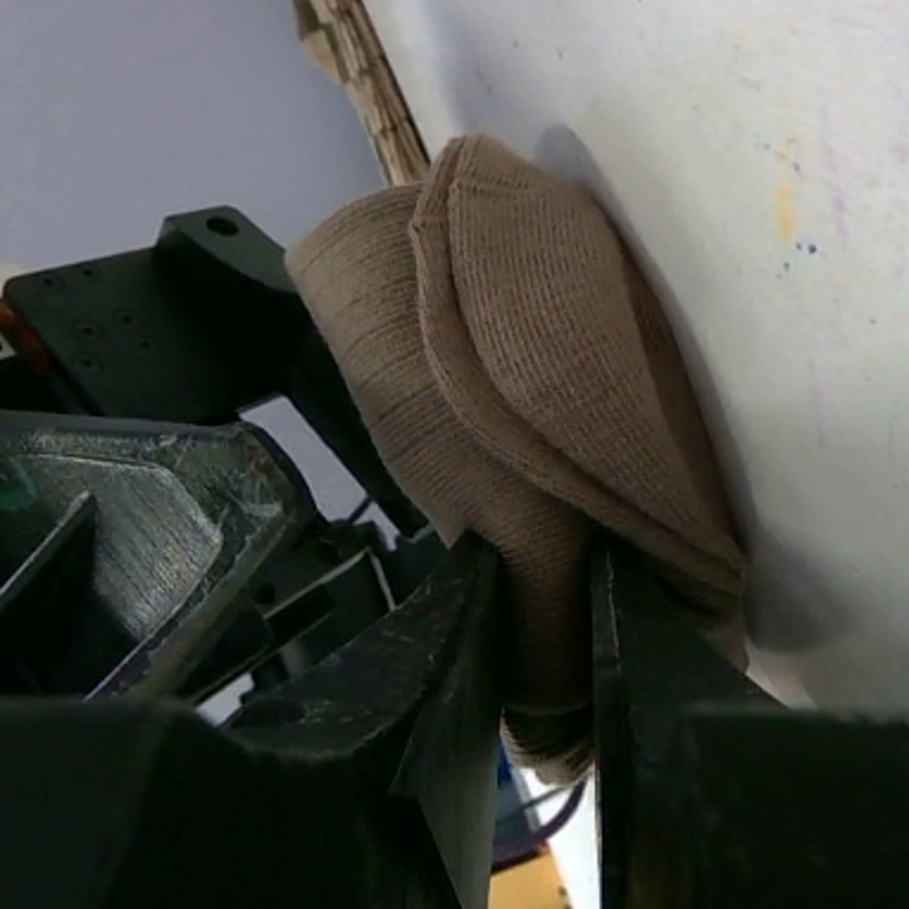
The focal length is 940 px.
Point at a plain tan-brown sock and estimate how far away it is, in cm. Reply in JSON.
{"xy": [491, 322], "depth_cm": 12.0}
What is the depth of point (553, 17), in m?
0.121
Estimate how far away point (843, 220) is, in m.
0.071
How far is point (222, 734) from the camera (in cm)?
4.0
